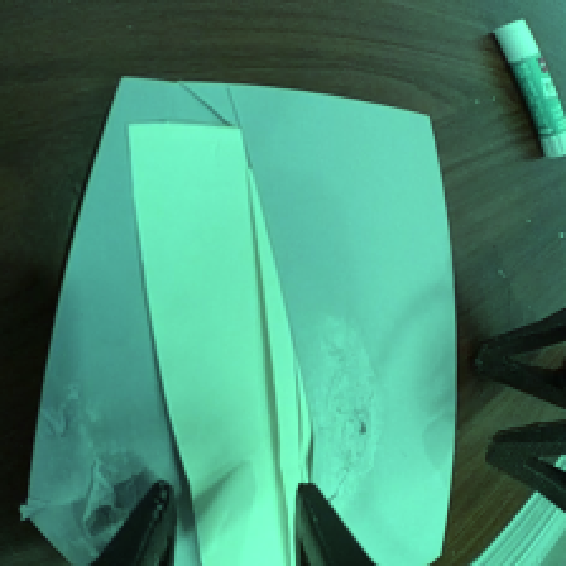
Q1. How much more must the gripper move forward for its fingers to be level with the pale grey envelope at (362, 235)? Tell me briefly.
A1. 6.4cm ahead.

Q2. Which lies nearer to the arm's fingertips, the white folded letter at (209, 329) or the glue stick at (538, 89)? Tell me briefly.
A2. The nearer one: the white folded letter.

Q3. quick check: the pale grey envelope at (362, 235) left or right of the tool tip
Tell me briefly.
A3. Right, that's it.

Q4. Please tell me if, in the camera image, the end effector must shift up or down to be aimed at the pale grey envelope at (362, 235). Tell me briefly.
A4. Move up in the image.

